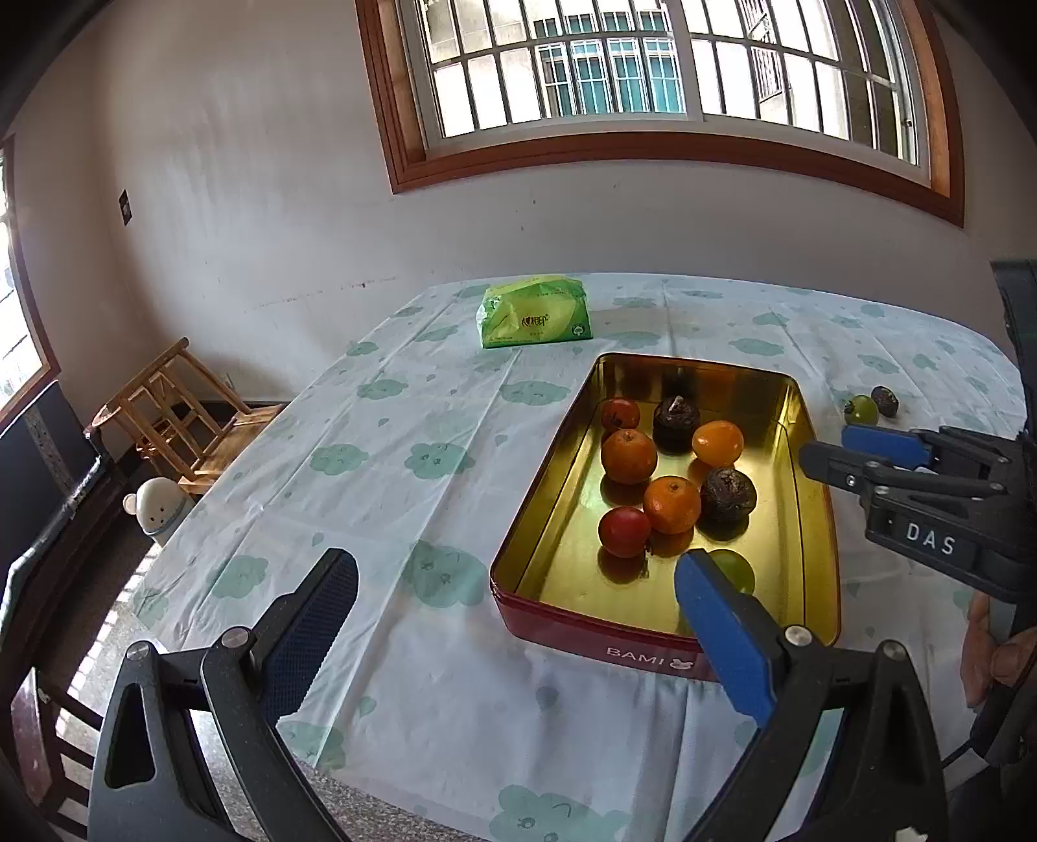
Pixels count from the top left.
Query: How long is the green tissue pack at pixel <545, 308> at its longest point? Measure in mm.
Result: Around 132 millimetres long.
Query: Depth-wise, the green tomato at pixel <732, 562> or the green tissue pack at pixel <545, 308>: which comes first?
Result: That's the green tomato.
